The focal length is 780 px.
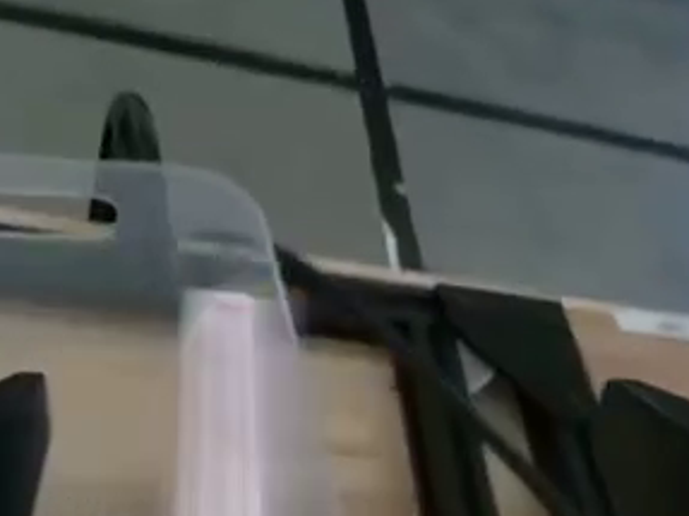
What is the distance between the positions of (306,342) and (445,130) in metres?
1.784

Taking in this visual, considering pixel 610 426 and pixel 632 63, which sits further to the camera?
pixel 632 63

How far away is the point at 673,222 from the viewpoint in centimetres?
215.7

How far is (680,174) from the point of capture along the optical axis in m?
2.329

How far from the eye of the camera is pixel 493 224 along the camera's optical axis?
73.69 inches

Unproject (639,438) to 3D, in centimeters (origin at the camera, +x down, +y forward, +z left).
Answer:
(2.3, 10.3, -3.7)

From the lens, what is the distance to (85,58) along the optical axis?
1.715 m

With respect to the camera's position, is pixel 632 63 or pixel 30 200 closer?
pixel 30 200

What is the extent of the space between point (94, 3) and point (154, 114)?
40.2cm

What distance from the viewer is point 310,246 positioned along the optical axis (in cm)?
158.5

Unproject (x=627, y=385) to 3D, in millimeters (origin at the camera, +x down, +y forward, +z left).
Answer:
(17, 108, -37)

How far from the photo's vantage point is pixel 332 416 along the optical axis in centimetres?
30.1

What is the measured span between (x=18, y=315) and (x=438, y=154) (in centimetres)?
175.8

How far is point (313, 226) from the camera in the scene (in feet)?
5.337

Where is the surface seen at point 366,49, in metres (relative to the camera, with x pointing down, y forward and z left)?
(-0.565, 2.153, -0.052)

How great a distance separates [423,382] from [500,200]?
5.498 ft

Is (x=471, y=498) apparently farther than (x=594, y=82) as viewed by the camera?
No

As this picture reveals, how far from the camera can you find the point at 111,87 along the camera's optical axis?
5.520 feet

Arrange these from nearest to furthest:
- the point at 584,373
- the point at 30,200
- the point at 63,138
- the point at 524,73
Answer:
the point at 30,200 → the point at 584,373 → the point at 63,138 → the point at 524,73

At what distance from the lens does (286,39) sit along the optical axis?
204.3 cm

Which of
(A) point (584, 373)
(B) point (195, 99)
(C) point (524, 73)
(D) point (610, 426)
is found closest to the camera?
(D) point (610, 426)

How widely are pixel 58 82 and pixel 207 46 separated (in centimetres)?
41.3

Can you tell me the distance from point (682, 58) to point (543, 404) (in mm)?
2815
